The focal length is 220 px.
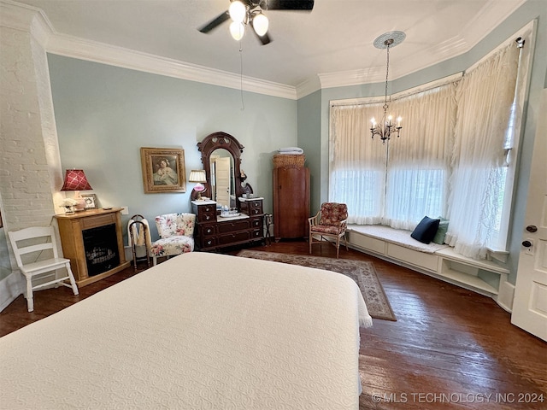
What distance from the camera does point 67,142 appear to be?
294cm

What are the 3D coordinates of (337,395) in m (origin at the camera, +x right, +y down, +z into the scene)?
(0.20, 0.60, 0.68)

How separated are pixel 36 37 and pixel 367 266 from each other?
5149 mm

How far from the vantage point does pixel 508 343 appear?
5.86 feet

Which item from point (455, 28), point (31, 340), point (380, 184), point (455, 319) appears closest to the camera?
point (31, 340)

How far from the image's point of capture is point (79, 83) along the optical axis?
294 cm

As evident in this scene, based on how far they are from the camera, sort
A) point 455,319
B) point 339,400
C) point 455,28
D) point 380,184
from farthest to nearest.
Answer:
point 380,184 → point 455,28 → point 455,319 → point 339,400

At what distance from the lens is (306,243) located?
4418 millimetres

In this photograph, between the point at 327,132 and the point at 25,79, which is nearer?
the point at 25,79

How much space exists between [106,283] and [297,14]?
405cm

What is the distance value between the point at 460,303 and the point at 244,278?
2435mm

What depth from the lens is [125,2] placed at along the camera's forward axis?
2270mm

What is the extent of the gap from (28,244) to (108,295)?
2393mm

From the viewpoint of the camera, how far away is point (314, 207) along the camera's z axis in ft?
15.2

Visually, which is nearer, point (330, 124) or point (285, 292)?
point (285, 292)

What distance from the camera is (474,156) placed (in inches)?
101

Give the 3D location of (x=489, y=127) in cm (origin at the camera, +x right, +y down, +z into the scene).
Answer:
(234, -84, 236)

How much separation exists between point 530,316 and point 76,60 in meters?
5.74

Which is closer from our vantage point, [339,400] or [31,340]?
[339,400]

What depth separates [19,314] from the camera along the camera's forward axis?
223 cm

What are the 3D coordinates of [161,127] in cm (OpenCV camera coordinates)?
(-181, -125, 350)

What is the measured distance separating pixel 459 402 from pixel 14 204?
177 inches

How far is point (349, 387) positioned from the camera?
0.72 m
